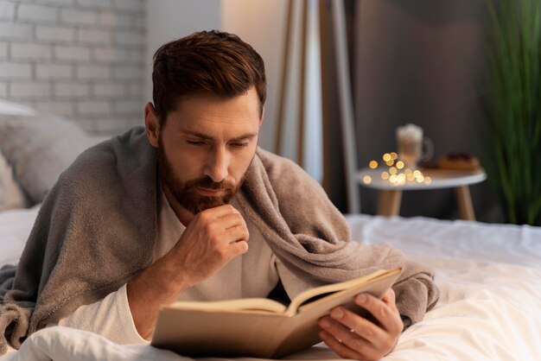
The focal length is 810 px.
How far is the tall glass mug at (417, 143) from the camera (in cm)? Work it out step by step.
Edge pixels: (413, 123), (413, 168)
Physical span ≈ 19.9 cm
Apparent span = 168 - 123 = 45 px
Depth = focal length * physical span / apparent span = 810 * 19.9 / 45 = 358.2 cm
